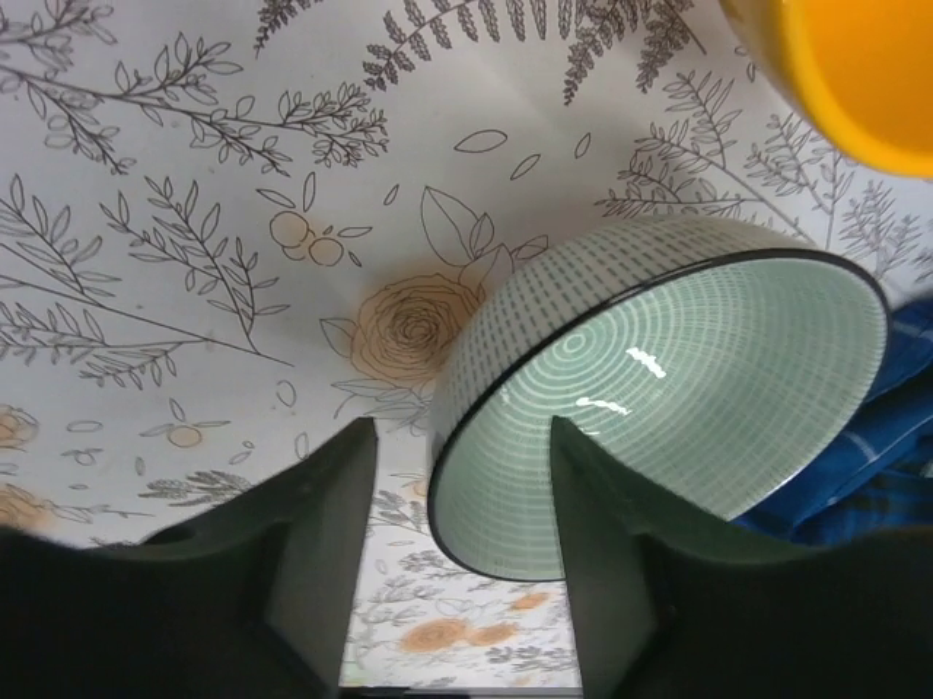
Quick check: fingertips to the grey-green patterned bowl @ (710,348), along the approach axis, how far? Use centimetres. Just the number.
2.2
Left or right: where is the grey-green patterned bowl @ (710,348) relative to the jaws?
right
